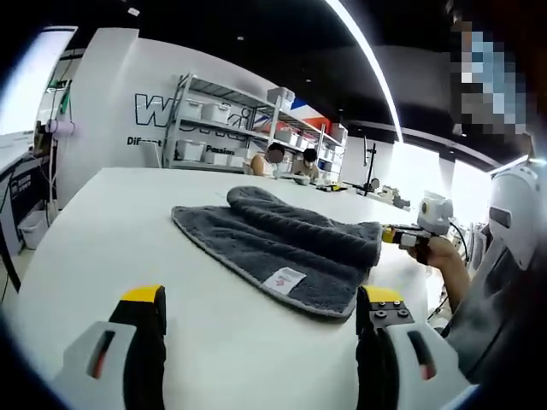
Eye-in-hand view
Seen from the camera, pixel column 185, row 293 lies at a depth of 15 cm.
Taking depth into account, pixel column 308, row 61 and pixel column 185, row 293 are 342 cm apart.
The range from the camera to pixel column 137, row 287 is 13 cm.
Pixel column 167, row 198 sits 42 cm from the camera.
Pixel column 246, row 115 and pixel column 263, row 72 sit about 96 cm from each other.
The camera sees pixel column 372, row 298 at a depth of 8 cm.
